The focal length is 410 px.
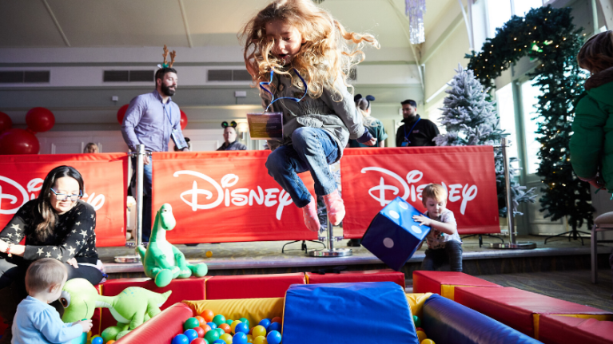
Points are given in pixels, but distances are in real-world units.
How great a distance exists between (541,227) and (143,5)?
8821 mm

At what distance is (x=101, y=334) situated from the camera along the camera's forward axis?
7.48 ft

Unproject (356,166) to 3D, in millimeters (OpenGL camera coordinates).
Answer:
(459, 51, -3777)

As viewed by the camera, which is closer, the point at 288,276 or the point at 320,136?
the point at 320,136

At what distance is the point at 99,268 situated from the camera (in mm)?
2590

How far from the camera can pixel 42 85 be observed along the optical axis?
32.1 ft

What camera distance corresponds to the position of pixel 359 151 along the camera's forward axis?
379 centimetres

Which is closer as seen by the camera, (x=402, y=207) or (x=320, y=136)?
(x=320, y=136)

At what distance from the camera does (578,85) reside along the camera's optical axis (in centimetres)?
459

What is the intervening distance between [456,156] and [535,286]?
1355 millimetres

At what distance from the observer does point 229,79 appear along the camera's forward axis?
399 inches

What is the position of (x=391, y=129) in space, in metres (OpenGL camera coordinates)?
(2.15, 1.08, -10.53)

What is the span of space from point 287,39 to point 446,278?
1.60 meters

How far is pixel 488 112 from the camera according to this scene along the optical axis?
17.5 feet

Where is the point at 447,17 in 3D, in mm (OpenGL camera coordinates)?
(2974, 3259, -8719)

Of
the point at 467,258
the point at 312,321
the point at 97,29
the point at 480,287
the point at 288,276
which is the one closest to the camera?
the point at 312,321

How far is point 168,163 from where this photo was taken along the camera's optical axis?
368 centimetres

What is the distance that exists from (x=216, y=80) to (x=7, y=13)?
455cm

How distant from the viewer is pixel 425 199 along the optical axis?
3152 mm

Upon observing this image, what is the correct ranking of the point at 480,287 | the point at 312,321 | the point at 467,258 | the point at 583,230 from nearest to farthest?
the point at 312,321, the point at 480,287, the point at 467,258, the point at 583,230

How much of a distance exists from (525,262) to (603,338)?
266cm

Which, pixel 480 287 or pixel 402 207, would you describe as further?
pixel 402 207

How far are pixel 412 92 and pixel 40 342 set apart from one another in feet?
32.6
